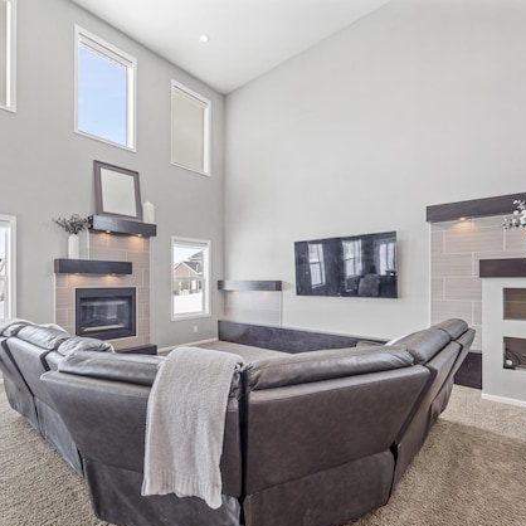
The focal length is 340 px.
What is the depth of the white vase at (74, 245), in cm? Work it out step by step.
Edges: (73, 233), (73, 258)
Actual size ≈ 33.9 cm
Size in the image = 258 − 233 = 25 px
Distance from the camera = focal length × actual size / size in the image = 340 × 33.9 / 25 = 461.0 cm
